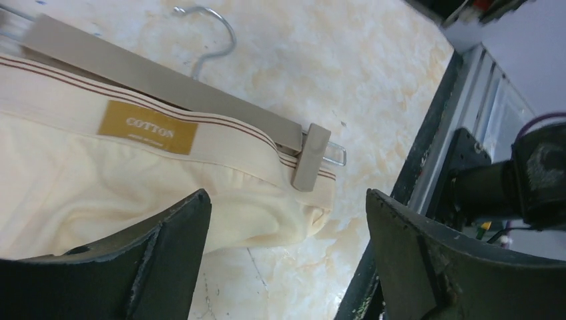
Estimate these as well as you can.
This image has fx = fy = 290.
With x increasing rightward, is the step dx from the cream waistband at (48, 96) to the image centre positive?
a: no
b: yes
b

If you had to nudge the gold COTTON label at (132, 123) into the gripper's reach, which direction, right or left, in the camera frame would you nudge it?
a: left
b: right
b

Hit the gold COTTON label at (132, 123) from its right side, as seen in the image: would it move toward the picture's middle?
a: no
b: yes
a

